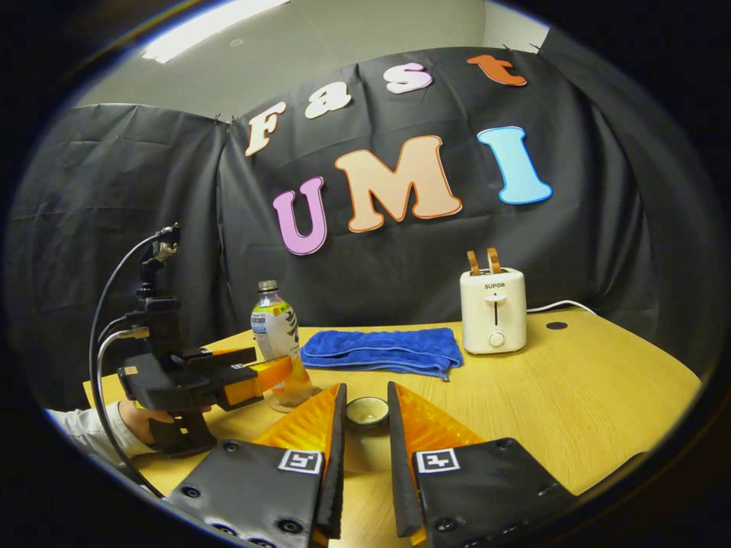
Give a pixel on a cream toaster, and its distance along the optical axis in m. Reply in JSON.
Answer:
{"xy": [493, 308], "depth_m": 0.387}

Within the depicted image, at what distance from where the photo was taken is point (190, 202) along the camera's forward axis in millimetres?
1022

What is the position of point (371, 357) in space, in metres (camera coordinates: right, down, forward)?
(0.012, 0.177, 0.435)

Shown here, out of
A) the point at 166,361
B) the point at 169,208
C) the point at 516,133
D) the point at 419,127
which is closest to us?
the point at 166,361

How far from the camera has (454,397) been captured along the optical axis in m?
0.28

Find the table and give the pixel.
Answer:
(566, 395)

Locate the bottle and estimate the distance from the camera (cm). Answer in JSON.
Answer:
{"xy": [276, 336], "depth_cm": 29.3}

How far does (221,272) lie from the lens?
1.10 metres

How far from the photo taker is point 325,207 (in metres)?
0.88

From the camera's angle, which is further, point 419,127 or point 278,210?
point 278,210

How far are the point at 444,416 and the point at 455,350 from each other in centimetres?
35.8

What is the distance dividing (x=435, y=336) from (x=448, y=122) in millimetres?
808

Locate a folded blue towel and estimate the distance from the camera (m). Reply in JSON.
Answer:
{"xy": [382, 350], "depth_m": 0.447}

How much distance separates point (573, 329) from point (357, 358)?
489mm

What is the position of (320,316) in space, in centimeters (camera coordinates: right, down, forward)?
(-16.9, 18.1, 90.6)

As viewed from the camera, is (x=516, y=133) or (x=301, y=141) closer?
(x=516, y=133)

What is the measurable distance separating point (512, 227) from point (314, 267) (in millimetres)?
707

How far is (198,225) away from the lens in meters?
1.04

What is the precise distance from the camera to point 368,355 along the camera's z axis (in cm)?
44.1

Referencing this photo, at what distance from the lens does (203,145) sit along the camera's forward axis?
1119 millimetres

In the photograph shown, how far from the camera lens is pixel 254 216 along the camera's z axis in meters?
1.03

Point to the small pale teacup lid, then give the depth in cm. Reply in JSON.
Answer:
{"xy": [367, 411], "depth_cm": 12.0}
